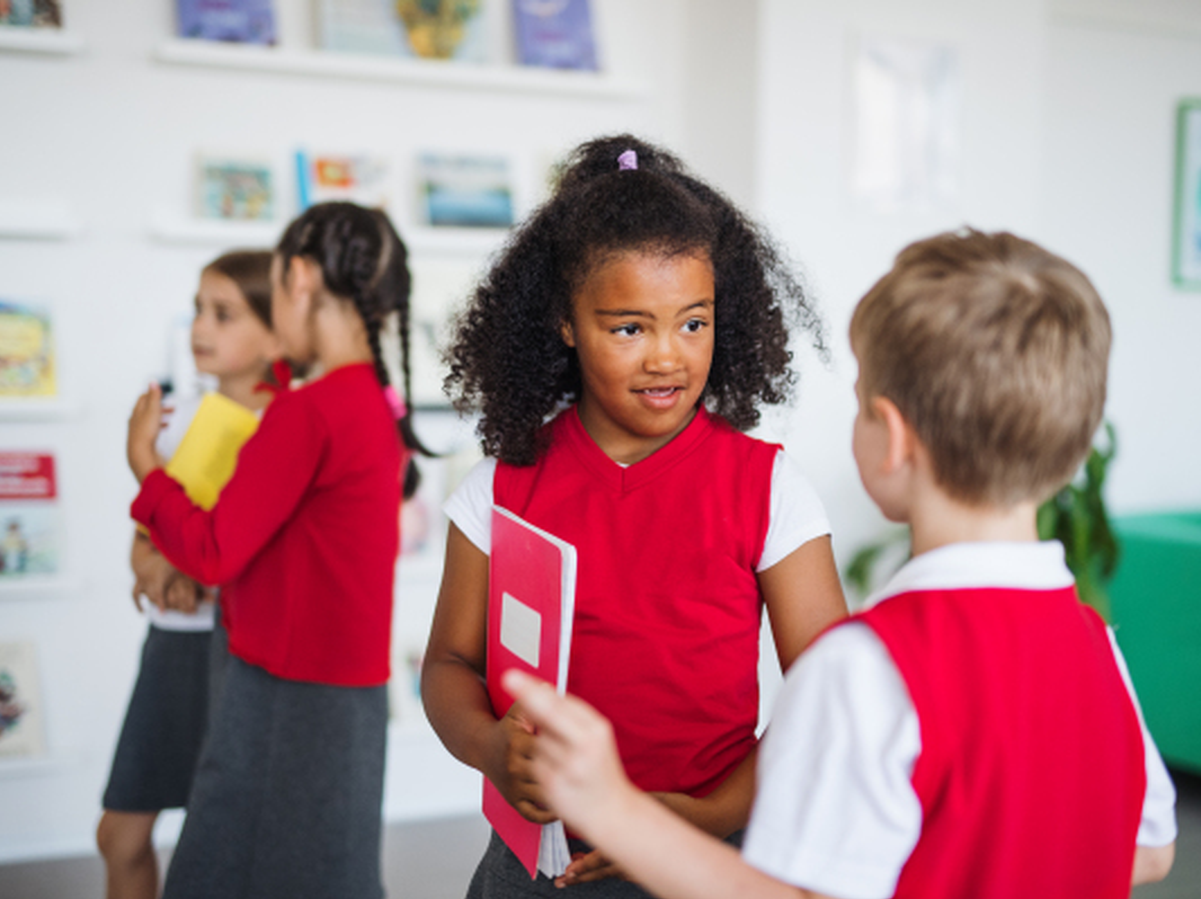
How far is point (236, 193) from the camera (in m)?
2.754
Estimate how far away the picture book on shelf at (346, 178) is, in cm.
284.0
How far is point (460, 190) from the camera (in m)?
2.951
